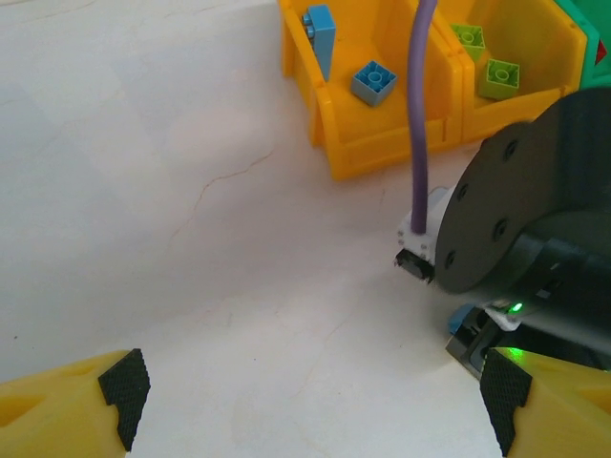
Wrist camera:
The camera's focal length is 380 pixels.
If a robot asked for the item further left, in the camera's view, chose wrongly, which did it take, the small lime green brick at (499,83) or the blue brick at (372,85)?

The small lime green brick.

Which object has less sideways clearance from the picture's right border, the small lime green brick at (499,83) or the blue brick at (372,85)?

The small lime green brick.

